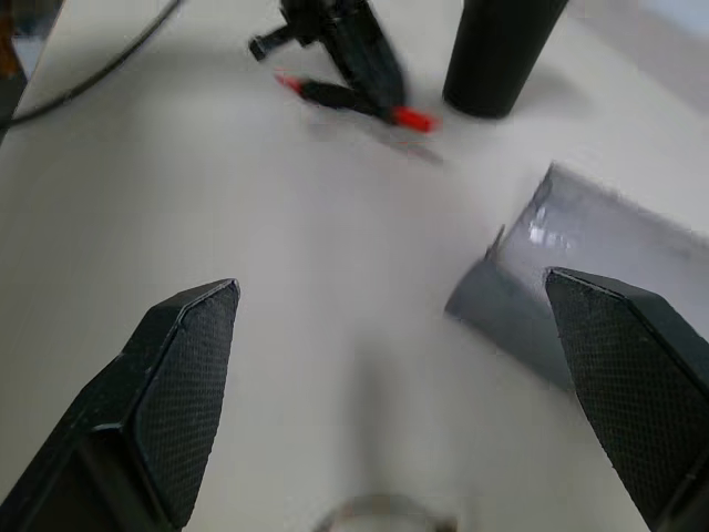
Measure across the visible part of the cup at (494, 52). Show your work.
Physical span ≈ 6.2 cm
Opposite edges: (454, 42), (535, 62)
Span in pixels = √((535 - 454)² + (62 - 42)²) = 83 px
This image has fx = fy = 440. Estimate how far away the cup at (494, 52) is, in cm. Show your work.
Depth = focal length · physical span / span in pixels = 440 · 6.2 / 83 = 32.9 cm
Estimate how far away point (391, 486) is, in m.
0.16
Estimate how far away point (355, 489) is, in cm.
15.9
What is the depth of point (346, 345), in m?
0.20
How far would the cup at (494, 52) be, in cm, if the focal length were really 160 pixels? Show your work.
Depth = focal length · physical span / span in pixels = 160 · 6.2 / 83 = 12.0 cm
